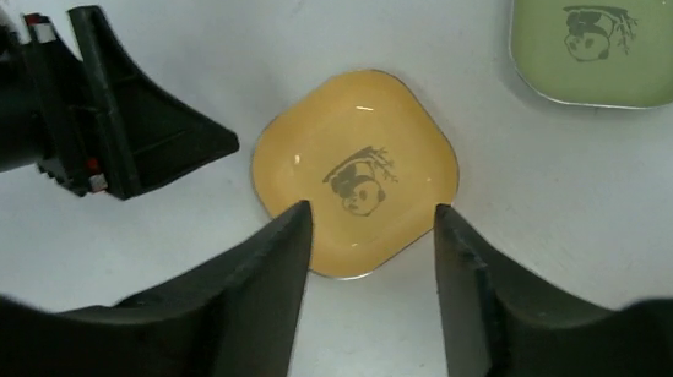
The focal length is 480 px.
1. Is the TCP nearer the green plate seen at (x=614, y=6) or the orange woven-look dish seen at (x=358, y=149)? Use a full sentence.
Weighing the green plate seen at (x=614, y=6) against the orange woven-look dish seen at (x=358, y=149), the one closer to the hand is the orange woven-look dish.
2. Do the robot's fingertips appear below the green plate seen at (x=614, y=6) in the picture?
Yes.
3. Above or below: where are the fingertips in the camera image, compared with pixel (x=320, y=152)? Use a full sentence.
The fingertips appear below pixel (x=320, y=152) in the camera image.
